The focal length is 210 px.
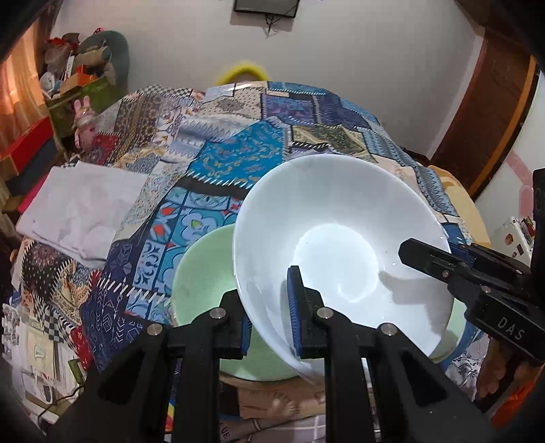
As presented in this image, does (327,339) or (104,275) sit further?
(104,275)

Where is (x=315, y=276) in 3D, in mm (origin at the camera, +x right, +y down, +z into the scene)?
(29, 38, 137)

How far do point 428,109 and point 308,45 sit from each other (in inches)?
54.47

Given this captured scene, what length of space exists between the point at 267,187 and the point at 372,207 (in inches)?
3.46

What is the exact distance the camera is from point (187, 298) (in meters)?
0.15

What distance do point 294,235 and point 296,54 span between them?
60.62 inches

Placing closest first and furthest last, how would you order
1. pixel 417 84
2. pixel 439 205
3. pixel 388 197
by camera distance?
pixel 388 197, pixel 439 205, pixel 417 84

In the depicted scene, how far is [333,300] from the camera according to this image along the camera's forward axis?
0.425 ft

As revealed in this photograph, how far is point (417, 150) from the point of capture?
6.211 feet

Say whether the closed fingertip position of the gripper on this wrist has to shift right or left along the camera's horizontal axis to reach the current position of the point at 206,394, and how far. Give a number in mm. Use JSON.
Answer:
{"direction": "left", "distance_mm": 17}

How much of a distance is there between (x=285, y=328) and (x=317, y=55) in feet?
5.39

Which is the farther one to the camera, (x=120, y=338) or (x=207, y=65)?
(x=207, y=65)

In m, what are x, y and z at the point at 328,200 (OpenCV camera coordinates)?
(0.041, -0.015, 0.153)

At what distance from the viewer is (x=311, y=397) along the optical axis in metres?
0.14

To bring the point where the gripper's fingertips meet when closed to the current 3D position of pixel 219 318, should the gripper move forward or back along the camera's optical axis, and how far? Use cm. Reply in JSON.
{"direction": "back", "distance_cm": 5.6}

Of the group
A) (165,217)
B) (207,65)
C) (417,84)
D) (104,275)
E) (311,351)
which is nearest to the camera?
(311,351)

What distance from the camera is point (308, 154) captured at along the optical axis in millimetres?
421

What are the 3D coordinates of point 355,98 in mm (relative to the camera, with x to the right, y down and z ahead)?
(683, -1006, 1431)

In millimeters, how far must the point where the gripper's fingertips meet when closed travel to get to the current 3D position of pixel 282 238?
25

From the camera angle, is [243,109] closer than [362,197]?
No

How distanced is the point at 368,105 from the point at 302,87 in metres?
1.11

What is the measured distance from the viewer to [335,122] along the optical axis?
594mm

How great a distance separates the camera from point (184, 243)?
0.24 m

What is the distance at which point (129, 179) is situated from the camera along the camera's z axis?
43.4cm

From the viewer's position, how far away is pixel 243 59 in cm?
111.8

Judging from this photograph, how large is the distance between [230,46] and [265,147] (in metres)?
1.22

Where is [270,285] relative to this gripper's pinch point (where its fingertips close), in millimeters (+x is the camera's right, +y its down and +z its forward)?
(-1, 3, -13)
